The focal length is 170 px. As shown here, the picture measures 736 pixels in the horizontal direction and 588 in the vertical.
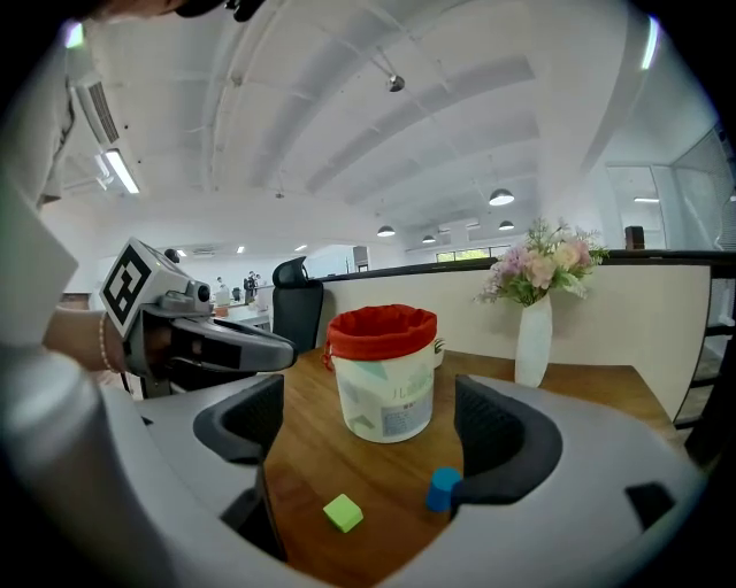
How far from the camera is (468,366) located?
40.4cm

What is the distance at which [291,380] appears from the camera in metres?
0.435

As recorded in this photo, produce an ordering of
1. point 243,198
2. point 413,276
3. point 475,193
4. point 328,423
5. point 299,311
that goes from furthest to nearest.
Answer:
point 475,193
point 243,198
point 299,311
point 413,276
point 328,423

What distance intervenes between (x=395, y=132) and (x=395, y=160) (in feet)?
2.549

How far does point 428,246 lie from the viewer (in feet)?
19.794

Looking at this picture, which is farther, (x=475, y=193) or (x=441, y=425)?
(x=475, y=193)

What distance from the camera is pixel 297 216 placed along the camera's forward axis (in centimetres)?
436.9

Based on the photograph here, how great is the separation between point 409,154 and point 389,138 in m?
0.645

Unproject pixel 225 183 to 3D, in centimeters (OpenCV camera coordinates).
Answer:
(-310.4, -241.1, 284.8)

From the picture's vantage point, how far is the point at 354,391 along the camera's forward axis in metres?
0.232

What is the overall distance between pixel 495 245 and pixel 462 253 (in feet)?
3.671

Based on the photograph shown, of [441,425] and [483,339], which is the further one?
[483,339]

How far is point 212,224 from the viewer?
3.142m

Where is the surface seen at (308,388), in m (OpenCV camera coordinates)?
(-0.146, 0.248, 0.398)

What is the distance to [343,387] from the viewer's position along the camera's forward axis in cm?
25.0

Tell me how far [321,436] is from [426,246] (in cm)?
652.9

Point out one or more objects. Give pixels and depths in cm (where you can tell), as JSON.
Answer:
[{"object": "green block", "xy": [343, 513]}, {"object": "container", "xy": [382, 371], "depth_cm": 21.3}]

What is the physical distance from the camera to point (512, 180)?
10.733 ft
